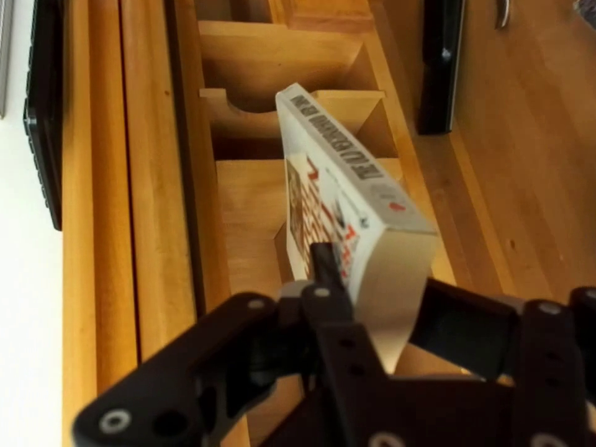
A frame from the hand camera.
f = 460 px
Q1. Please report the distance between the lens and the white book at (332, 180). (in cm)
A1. 15.7cm

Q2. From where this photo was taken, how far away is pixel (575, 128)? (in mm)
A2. 424mm

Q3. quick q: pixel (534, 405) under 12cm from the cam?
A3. yes

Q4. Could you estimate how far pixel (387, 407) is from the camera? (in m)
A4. 0.077m

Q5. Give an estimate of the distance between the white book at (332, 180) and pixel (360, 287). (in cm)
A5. 4.4cm

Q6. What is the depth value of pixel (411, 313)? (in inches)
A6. 5.2in

